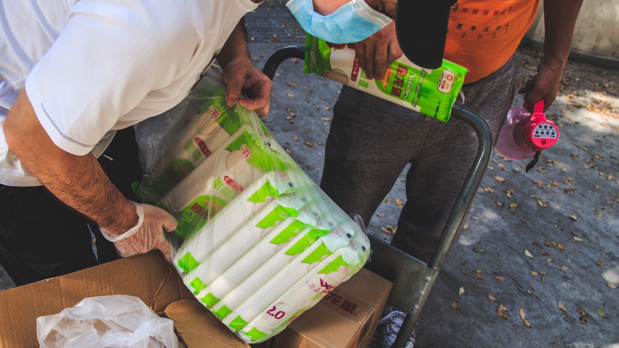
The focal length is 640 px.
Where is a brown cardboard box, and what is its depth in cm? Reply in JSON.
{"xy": [327, 347], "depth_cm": 121.1}
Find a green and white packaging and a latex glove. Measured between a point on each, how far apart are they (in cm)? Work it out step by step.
Green and white packaging: pixel (242, 215), depth ≈ 116.9 cm
Latex glove: pixel (145, 232), depth ≈ 118.4 cm
Gap in the image plane ≈ 18.2 cm
Depth gap = 118.4 − 116.9 = 1.5 cm
Distance = √(gap in the image plane² + depth gap²) = √(18.2² + 1.5²) = 18.3 cm
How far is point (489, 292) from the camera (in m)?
2.249
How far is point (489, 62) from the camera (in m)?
1.454
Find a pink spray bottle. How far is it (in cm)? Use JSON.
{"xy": [526, 134], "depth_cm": 162.1}
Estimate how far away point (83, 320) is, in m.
1.154
